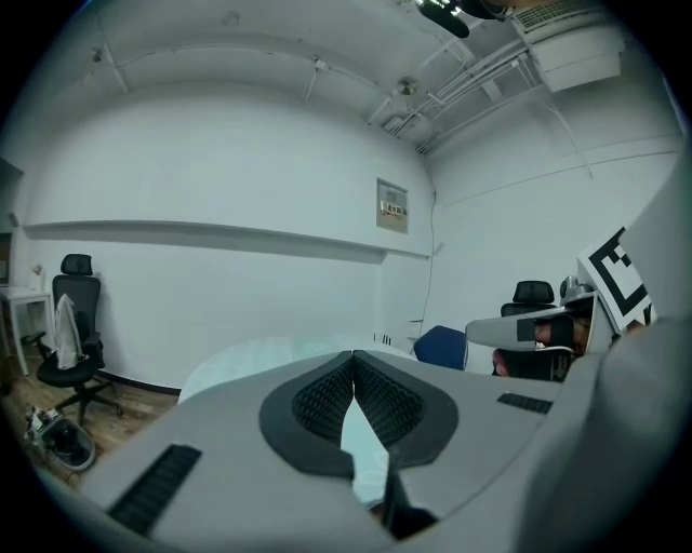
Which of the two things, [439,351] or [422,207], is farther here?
[422,207]

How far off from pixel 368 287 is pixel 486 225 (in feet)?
4.465

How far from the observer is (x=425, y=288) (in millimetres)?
1844

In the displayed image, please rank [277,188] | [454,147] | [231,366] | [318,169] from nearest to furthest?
[231,366] → [277,188] → [318,169] → [454,147]

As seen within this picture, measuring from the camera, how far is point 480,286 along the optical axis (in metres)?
1.347

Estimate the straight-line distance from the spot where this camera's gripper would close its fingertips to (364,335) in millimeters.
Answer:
1604

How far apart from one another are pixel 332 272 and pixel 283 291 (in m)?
0.449

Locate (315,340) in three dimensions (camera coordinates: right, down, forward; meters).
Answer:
(-0.190, 0.401, 0.936)

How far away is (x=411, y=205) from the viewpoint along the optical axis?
1683 millimetres

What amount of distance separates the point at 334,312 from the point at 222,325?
93.9 cm

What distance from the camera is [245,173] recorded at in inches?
38.25

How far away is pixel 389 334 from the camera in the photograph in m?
1.618

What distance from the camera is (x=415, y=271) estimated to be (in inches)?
69.55

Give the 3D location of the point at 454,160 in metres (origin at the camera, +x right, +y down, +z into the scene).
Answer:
(1.298, -1.379, 1.512)

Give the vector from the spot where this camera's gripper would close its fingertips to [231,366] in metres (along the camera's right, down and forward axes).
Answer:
(-0.478, 0.326, 0.426)

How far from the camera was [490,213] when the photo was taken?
48.78 inches

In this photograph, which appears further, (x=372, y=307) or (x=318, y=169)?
(x=372, y=307)

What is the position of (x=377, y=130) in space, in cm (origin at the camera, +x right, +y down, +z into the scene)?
(35.9, -166.9, 149.8)

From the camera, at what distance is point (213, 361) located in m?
0.538

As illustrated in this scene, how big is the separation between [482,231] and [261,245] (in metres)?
2.043

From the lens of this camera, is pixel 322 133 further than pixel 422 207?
No

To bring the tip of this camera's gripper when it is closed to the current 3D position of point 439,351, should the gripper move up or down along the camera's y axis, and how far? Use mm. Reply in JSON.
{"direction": "down", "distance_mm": 457}

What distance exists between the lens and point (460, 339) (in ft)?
2.889

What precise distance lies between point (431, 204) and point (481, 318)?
1.442 m

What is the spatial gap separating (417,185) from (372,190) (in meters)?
0.739

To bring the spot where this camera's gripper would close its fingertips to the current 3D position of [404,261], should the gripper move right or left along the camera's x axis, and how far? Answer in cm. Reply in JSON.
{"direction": "right", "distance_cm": 61.7}

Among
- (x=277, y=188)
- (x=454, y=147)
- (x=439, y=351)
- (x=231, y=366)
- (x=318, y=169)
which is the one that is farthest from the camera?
(x=454, y=147)
